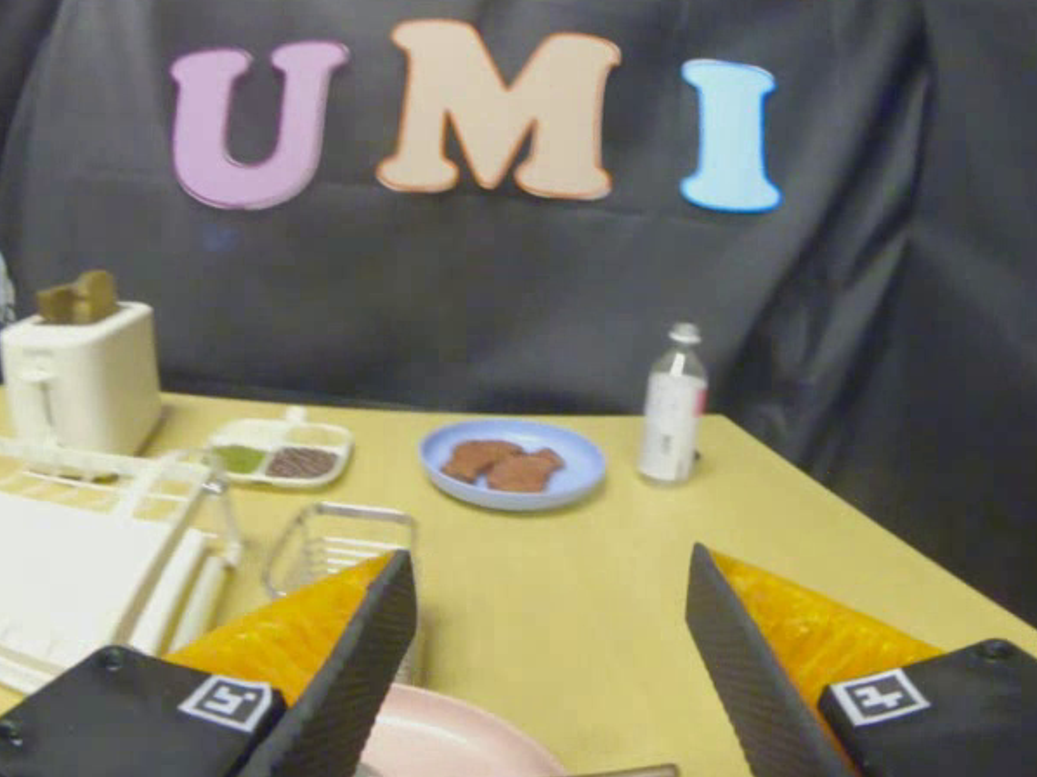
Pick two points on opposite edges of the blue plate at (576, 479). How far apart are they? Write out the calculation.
True size ≈ 19.7 cm
Edges: (423, 465), (604, 465)
Size in pixels = 604 − 423 = 181 px
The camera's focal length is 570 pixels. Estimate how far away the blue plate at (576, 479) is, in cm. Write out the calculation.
Distance from the camera = focal length × true size ÷ size in pixels = 570 × 19.7 ÷ 181 = 62.0 cm
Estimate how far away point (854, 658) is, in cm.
8.0
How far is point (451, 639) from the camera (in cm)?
32.8
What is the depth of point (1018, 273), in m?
0.745
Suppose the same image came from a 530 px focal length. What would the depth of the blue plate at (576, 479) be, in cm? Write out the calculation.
Distance from the camera = focal length × true size ÷ size in pixels = 530 × 19.7 ÷ 181 = 57.7 cm
